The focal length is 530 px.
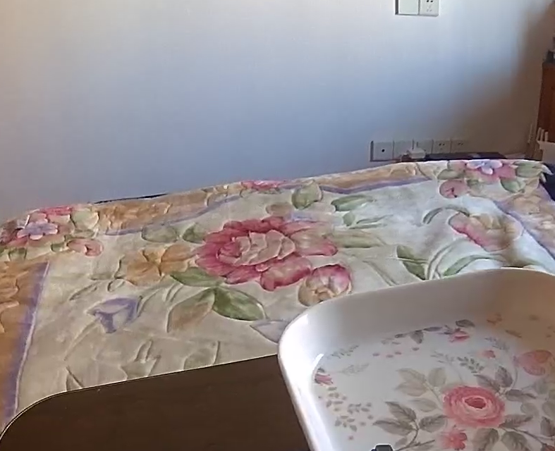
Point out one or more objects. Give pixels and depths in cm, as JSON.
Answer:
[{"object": "dark table", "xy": [174, 416], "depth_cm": 27.9}, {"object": "flowered bedspread", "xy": [238, 268], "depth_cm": 94.6}, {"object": "floral plate", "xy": [491, 409], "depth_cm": 17.5}]

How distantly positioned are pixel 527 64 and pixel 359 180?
4.172 feet

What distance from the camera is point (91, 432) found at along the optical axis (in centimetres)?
27.1

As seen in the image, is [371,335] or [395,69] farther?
[395,69]

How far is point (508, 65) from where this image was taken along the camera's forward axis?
1.99 m

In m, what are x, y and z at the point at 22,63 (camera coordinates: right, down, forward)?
(-0.941, -0.637, 1.722)

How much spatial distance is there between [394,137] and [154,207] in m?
1.17

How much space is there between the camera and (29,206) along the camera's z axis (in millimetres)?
1943

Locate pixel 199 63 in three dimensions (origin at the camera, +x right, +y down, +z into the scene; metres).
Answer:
(-0.292, -0.597, 1.845)

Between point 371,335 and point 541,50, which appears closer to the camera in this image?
point 371,335

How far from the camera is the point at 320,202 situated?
3.880ft

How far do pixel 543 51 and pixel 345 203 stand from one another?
4.743 feet

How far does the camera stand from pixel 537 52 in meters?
1.97

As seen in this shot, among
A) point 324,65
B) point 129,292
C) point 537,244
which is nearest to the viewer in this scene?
point 129,292

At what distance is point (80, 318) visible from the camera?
2.683ft

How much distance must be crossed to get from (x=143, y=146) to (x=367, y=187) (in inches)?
40.39

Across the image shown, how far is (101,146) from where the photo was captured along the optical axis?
6.255 ft

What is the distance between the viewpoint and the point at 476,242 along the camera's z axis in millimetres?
994
